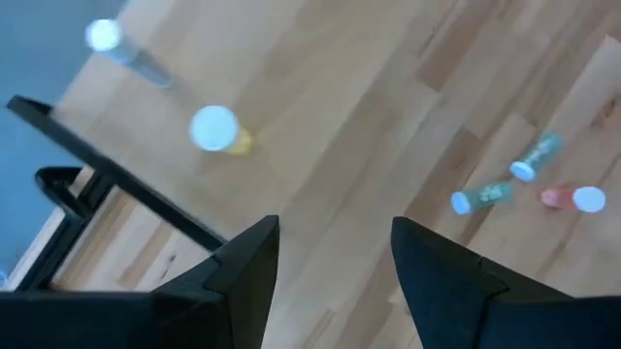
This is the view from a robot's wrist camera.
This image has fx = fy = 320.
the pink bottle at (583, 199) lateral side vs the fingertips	right
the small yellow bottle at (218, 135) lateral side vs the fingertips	left
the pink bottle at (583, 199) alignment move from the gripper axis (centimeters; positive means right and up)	(27, -8)
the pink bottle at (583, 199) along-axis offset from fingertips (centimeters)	20
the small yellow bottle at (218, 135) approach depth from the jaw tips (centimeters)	8
